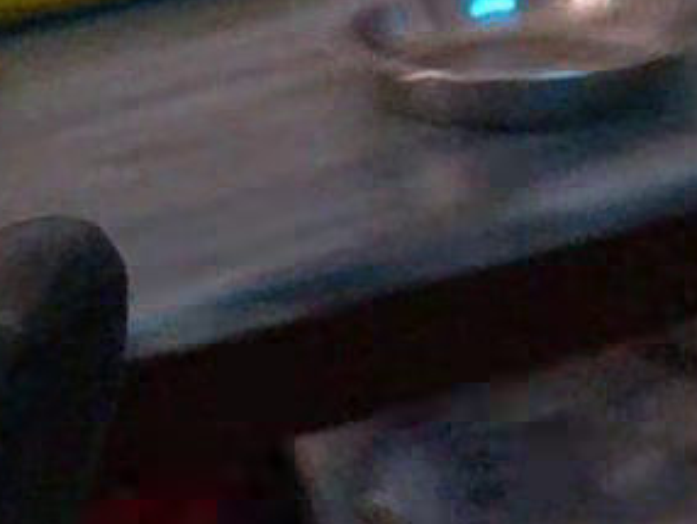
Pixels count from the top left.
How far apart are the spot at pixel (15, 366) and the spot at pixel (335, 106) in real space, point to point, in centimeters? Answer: Roughly 33.2 cm.
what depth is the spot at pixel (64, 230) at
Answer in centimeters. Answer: About 9.2 cm.
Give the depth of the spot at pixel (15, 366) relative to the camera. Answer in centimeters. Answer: Roughly 7.3 cm.
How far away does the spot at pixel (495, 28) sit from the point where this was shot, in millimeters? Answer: 431 mm or so.
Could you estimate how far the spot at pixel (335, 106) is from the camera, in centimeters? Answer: Estimated at 39.7 cm.
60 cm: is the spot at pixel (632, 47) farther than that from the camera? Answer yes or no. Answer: no
